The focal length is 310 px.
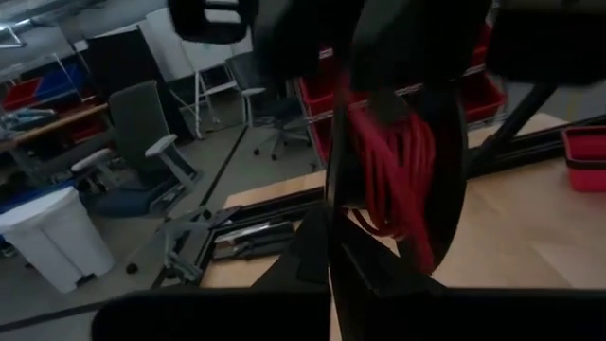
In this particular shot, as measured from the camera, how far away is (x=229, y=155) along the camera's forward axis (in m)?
3.576

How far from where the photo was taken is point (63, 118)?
9.669ft

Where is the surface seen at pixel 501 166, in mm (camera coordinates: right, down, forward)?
(337, -12, 520)

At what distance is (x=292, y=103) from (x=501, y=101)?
171.0 cm

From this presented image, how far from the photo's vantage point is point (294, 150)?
3.113 m

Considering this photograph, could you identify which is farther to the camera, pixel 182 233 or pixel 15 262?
pixel 15 262

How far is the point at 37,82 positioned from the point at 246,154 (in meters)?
2.977

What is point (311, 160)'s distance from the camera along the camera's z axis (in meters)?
2.769

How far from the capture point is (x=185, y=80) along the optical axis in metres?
4.767

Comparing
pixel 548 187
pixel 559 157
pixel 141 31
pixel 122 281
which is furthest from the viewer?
pixel 141 31

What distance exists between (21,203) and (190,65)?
300.0 centimetres

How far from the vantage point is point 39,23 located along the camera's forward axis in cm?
454.2

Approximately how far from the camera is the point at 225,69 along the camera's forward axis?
4.790 meters

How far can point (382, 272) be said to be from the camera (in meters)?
0.064

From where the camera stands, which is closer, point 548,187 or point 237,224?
point 548,187

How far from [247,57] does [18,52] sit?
403.6 cm

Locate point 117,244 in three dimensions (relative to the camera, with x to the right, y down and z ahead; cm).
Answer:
(-150.0, 57.5, 243.4)

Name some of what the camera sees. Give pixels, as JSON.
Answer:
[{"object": "small coil", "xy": [398, 170]}]
